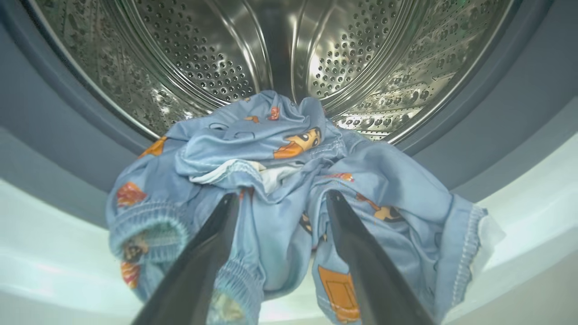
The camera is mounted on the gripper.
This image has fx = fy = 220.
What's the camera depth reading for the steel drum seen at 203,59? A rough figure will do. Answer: 16 inches
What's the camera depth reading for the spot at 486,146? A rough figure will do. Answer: 5 inches
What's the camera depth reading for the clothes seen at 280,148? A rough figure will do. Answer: 6 inches
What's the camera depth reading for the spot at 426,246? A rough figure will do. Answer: 5 inches
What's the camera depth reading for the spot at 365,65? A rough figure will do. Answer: 17 inches
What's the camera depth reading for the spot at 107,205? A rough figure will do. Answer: 4 inches
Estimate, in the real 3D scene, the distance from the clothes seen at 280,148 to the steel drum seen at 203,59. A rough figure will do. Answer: 14 inches
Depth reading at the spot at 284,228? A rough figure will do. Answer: 5 inches
